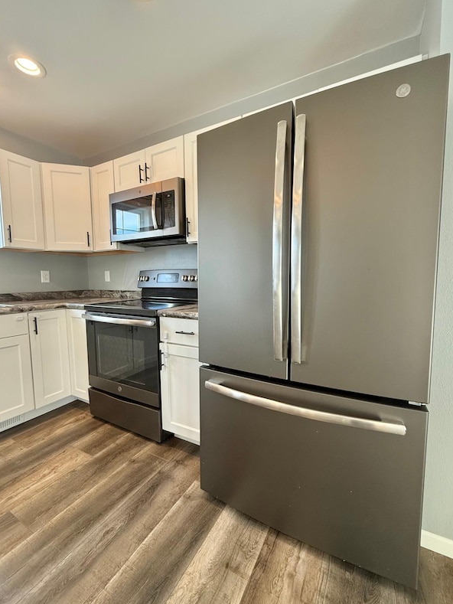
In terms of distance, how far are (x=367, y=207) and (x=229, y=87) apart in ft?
5.34

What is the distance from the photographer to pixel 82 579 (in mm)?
1010

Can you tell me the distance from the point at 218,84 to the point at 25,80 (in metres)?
1.26

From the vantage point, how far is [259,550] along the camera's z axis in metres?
1.11

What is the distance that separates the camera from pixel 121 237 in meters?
2.18

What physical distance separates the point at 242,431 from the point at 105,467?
39.3 inches

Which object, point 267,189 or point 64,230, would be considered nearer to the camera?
point 267,189

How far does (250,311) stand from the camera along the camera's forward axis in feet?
3.62

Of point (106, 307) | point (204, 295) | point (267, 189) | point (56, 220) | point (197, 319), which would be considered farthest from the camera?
point (56, 220)

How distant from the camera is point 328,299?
0.95 meters

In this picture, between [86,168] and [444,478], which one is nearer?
[444,478]

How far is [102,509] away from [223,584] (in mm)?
678

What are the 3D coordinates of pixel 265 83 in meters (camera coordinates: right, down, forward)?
(0.26, -1.51, 1.85)

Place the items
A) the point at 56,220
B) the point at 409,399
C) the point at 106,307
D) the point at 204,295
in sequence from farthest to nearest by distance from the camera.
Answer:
the point at 56,220
the point at 106,307
the point at 204,295
the point at 409,399

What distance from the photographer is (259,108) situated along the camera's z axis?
1981 mm

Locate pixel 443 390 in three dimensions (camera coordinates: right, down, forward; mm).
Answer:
(830, 336, 1033)

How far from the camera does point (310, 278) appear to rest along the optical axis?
0.97 meters

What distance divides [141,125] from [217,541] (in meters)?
2.92

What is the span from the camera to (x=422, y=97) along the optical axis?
79 centimetres

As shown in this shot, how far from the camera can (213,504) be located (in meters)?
1.35

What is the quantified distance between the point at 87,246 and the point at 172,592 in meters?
2.46

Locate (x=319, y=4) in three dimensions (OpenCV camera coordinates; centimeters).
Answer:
(44, -143, 128)
